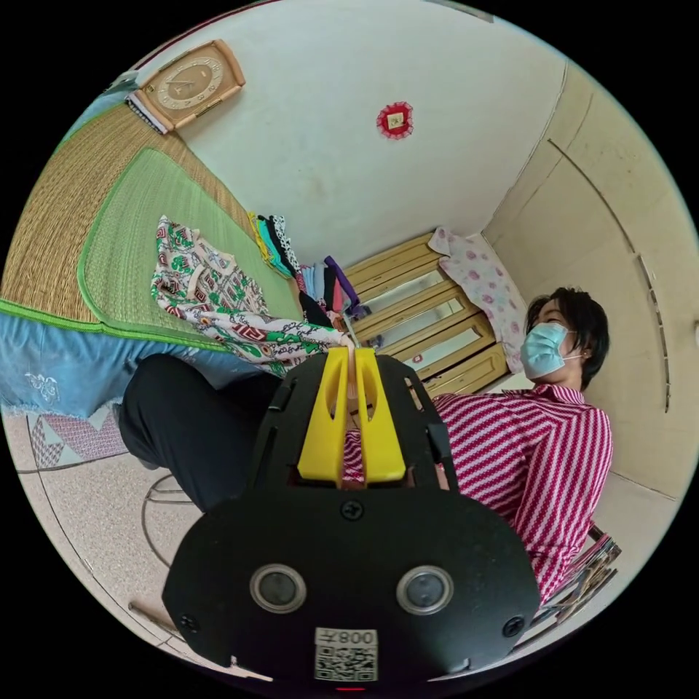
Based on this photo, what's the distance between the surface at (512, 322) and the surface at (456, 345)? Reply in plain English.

~0.72 meters

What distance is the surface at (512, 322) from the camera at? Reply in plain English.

1.88 meters.

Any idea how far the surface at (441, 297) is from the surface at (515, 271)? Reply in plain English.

Best guess: 1.63 meters.

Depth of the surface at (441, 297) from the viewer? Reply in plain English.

Roughly 2.21 meters.

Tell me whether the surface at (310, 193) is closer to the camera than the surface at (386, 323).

yes

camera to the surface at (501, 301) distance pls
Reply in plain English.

The camera is 1.93 meters from the surface at (501, 301).

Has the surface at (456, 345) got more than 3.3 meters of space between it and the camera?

no

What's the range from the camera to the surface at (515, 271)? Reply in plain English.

2.41 meters, roughly.

